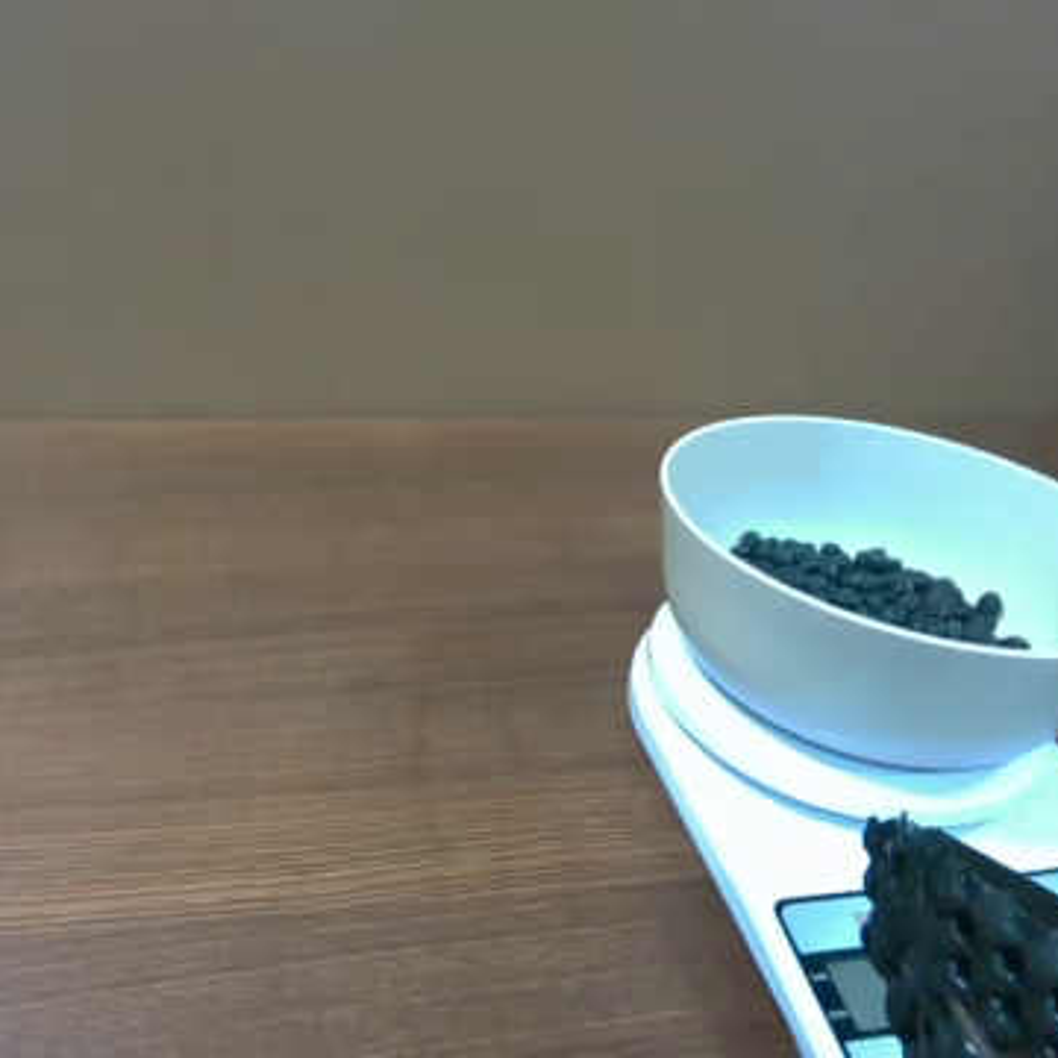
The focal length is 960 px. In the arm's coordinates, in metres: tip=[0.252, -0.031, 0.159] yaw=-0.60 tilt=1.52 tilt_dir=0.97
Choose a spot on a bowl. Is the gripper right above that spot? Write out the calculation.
Bowl: pixel (909, 700)
Where the gripper would land: below the image
Offset right in the image ≈ 0.137 m
Offset up in the image ≈ 0.146 m
Image right, in the arm's axes = (cos(yaw), sin(yaw)) = (cos(-0.60), sin(-0.60)) = (0.825, -0.565)
Image up, in the arm's axes = (-sin(yaw), cos(yaw)) = (0.565, 0.825)
Move = offset right · image right + offset up · image up = 0.137 · (0.825, -0.565) + 0.146 · (0.565, 0.825) = (0.196, 0.043) m
New position = tip + move = (0.252, -0.031) + (0.196, 0.043) = (0.448, 0.012) m
Length of the move = √(0.196² + 0.043²) = 0.201 m
Lined up (within 0.02 m)? 0.201 ≥ 0.02, so no
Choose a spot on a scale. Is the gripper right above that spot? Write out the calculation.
Scale: pixel (774, 797)
Where the gripper would land: below the image
Offset right in the image ≈ 0.116 m
Offset up in the image ≈ 0.163 m
Image right, in the arm's axes = (cos(yaw), sin(yaw)) = (cos(-0.60), sin(-0.60)) = (0.825, -0.565)
Image up, in the arm's axes = (-sin(yaw), cos(yaw)) = (0.565, 0.825)
Move = offset right · image right + offset up · image up = 0.116 · (0.825, -0.565) + 0.163 · (0.565, 0.825) = (0.188, 0.069) m
New position = tip + move = (0.252, -0.031) + (0.188, 0.069) = (0.440, 0.038) m
Length of the move = √(0.188² + 0.069²) = 0.200 m
Lined up (within 0.02 m)? 0.200 ≥ 0.02, so no
